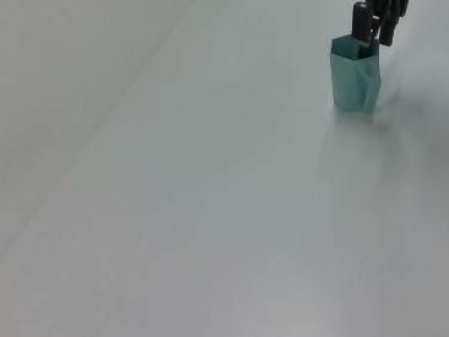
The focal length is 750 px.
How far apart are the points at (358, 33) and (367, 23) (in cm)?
2.7
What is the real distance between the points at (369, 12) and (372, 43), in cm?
6.7
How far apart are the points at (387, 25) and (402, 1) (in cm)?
4.4
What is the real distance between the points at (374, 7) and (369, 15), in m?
0.033
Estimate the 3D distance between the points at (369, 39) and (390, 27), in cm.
6.8
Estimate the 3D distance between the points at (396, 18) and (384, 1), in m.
0.071
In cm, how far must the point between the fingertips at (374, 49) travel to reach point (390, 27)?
4.3
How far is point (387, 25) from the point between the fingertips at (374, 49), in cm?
4.4
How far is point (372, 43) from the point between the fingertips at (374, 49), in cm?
4.6
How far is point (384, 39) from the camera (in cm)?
120.6
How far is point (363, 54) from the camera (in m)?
1.157
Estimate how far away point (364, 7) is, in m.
1.090
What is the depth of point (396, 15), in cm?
117.5
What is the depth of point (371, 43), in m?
1.148
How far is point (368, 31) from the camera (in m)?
1.115
